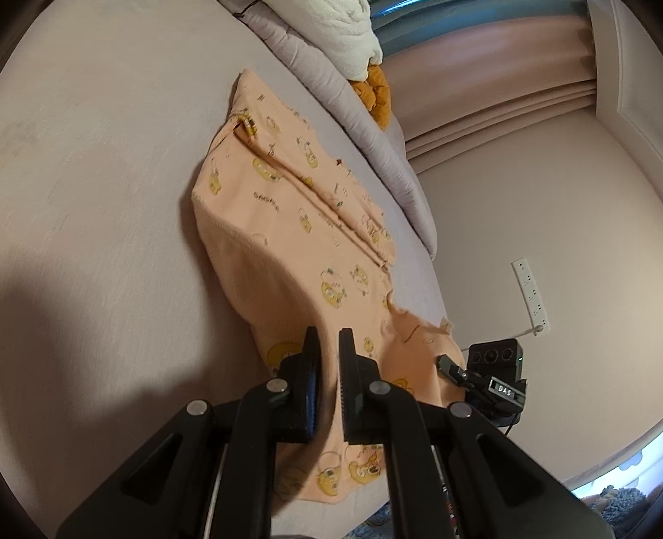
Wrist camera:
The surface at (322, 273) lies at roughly 25 centimeters from the camera.
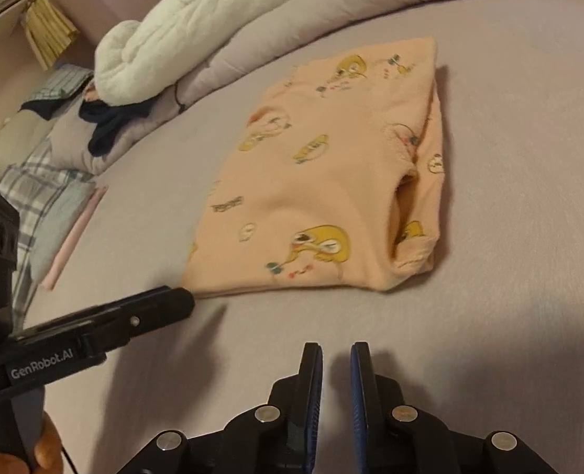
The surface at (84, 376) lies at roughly 26 centimeters from the camera.
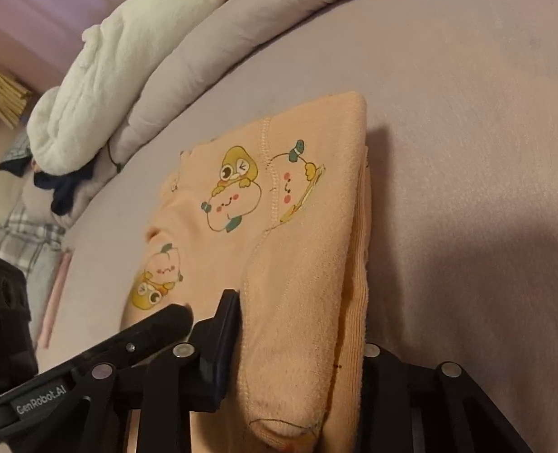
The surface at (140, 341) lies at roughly 12 centimeters from the camera.
